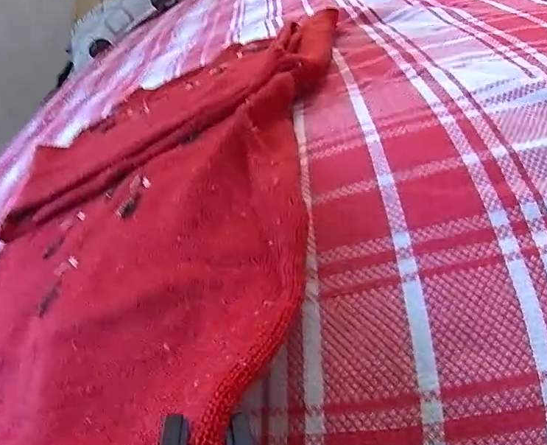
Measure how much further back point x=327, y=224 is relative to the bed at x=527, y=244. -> 2.1in.
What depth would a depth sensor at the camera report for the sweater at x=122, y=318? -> 8.5in.
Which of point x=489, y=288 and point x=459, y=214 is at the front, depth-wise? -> Point x=489, y=288.
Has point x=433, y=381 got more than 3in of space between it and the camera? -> Yep.
